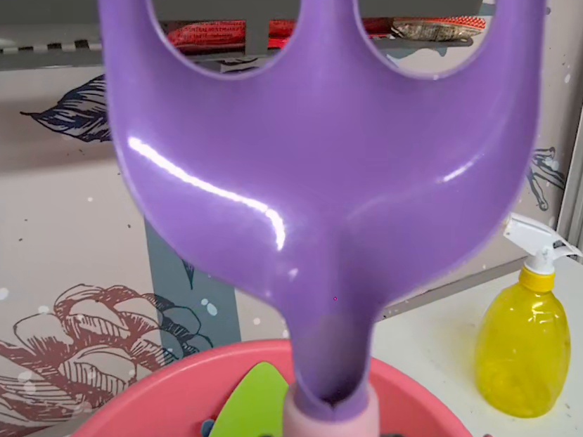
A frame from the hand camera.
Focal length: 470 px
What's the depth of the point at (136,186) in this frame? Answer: 3 in
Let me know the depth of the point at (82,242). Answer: 19 in
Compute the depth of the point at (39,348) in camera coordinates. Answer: 19 in
